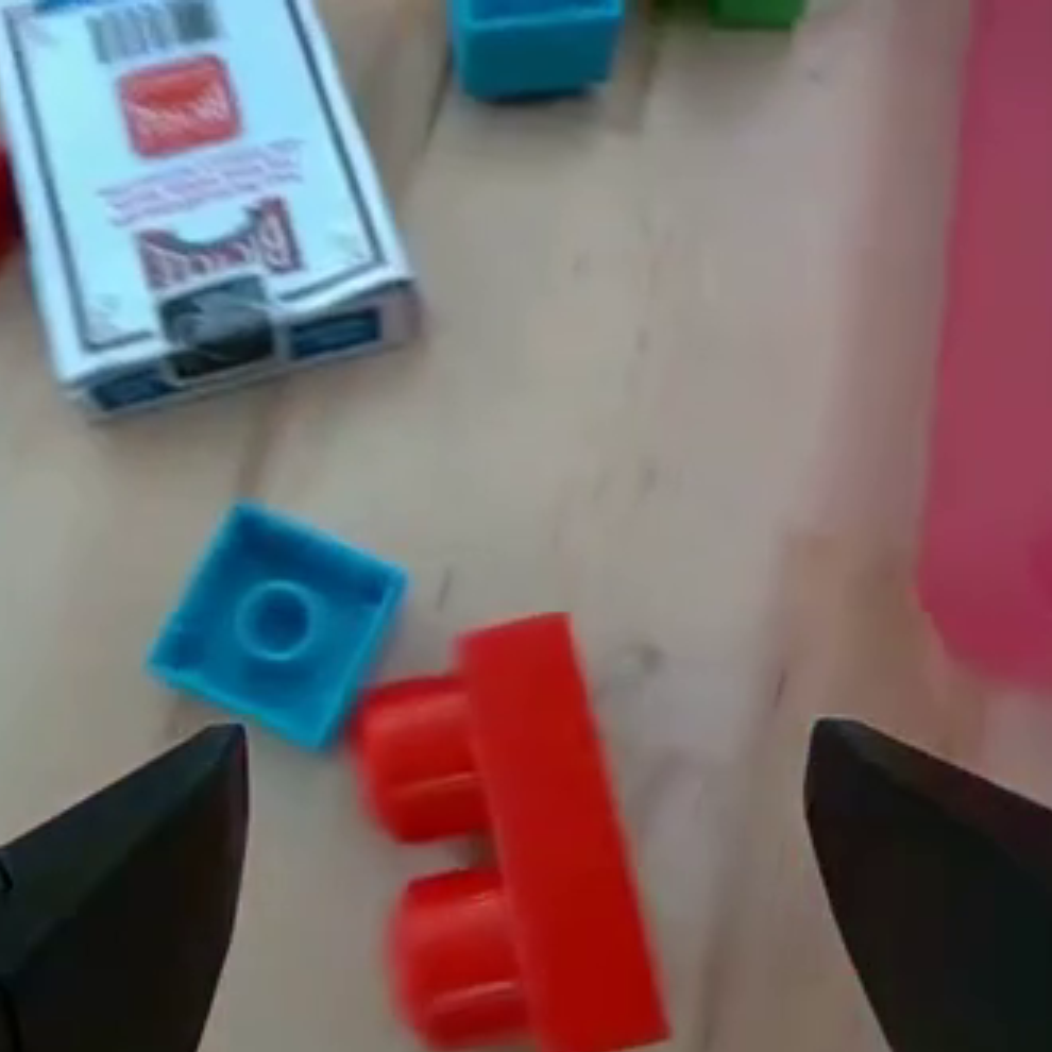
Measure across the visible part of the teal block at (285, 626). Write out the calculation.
Real span ≈ 3.4 cm
Endpoints: (190, 582), (374, 668)
Apparent span = √((374 - 190)² + (668 - 582)²) = 203 px
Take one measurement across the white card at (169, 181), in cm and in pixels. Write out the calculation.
Real span ≈ 6.6 cm
Endpoints: (21, 213), (364, 141)
Apparent span = √((364 - 21)² + (213 - 141)²) = 350 px
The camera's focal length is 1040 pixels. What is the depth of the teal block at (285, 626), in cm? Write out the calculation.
Distance = focal length × real span / apparent span = 1040 × 3.4 / 203 = 17.4 cm
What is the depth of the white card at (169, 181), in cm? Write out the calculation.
Distance = focal length × real span / apparent span = 1040 × 6.6 / 350 = 19.6 cm
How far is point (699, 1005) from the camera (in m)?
0.177
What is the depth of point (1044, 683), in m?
0.190
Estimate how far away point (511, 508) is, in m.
0.201
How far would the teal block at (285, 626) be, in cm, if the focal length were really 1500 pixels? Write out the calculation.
Distance = focal length × real span / apparent span = 1500 × 3.4 / 203 = 25.1 cm
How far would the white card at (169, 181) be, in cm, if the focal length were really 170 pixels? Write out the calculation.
Distance = focal length × real span / apparent span = 170 × 6.6 / 350 = 3.2 cm
